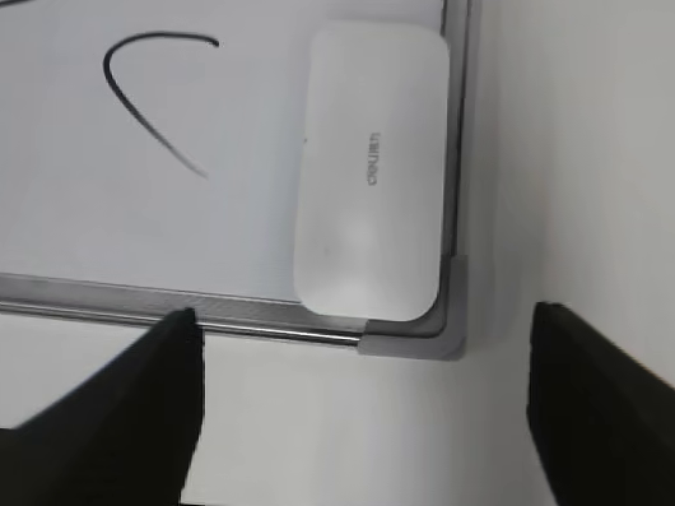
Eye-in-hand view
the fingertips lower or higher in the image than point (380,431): higher
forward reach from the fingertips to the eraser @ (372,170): 16.3 cm
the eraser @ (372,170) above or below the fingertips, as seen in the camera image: above
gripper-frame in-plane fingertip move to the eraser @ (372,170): right by 0.6 cm, then down by 2.3 cm
